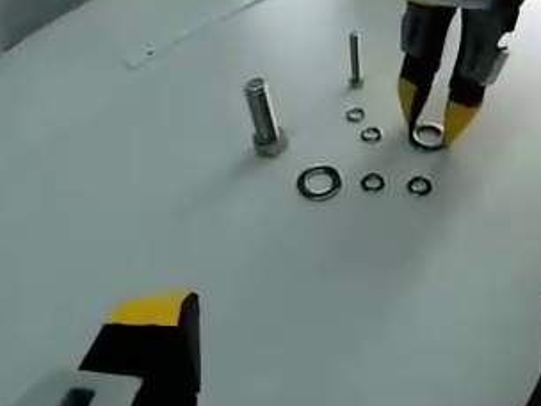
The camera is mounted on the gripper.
| the thin small bolt at (356, 56) distance from viewpoint | 34.3 cm |
| nearer item, the large bolt at (264, 114) vs the point at (456, 193) | the point at (456, 193) |
| the point at (435, 324) distance from viewpoint | 20.2 cm |
| the thin small bolt at (356, 56) to the point at (410, 200) dist | 16.6 cm |
| depth difference (the point at (212, 121) farther than the point at (486, 159)) | 10.6 cm |
| the large bolt at (264, 114) distance from the point at (486, 159) | 18.7 cm |
